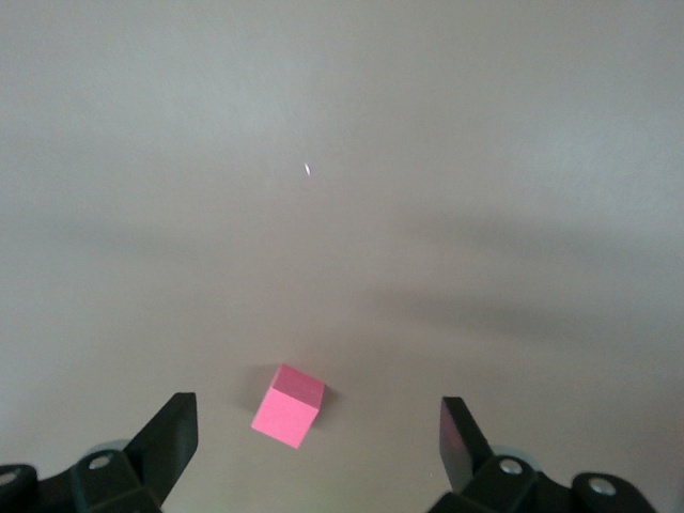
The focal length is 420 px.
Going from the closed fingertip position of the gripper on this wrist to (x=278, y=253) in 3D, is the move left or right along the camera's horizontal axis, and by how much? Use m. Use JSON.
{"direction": "left", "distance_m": 0.068}

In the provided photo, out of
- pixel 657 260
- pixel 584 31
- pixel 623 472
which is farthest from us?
pixel 623 472

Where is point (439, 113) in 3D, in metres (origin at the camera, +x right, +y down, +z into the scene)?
(0.100, -0.157, 0.439)

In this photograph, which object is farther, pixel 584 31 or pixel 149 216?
pixel 149 216

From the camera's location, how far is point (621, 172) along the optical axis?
1.462ft

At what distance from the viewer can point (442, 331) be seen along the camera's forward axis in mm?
501

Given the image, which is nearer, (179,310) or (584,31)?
(584,31)

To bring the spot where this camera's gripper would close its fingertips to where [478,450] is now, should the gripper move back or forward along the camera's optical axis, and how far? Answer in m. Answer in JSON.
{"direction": "back", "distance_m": 0.048}

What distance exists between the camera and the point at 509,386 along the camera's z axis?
0.52 m

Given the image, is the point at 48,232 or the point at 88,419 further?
the point at 88,419

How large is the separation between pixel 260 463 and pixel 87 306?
0.31m

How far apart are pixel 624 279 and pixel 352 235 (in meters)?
0.32

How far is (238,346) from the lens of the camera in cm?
52.0

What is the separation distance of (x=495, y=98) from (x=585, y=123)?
9.9 centimetres

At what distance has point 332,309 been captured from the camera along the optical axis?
19.71 inches

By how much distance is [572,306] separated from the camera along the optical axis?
486 millimetres

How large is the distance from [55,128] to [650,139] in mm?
651

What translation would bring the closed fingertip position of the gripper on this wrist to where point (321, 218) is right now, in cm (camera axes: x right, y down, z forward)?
(-1.7, -11.1, 30.9)

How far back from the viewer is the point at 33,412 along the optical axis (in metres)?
0.56

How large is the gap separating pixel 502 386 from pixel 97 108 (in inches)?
22.67

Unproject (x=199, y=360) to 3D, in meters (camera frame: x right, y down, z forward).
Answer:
(-0.186, 0.127, 0.527)

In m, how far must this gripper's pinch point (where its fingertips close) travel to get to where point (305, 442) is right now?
0.43

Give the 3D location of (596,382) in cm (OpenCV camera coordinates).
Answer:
(31.2, 15.0, 50.9)

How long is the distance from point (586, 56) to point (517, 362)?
347mm

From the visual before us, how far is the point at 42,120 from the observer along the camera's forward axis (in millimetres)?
460

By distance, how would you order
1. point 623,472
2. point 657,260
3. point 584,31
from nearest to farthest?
point 584,31, point 657,260, point 623,472

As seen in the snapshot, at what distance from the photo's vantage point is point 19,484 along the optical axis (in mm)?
94
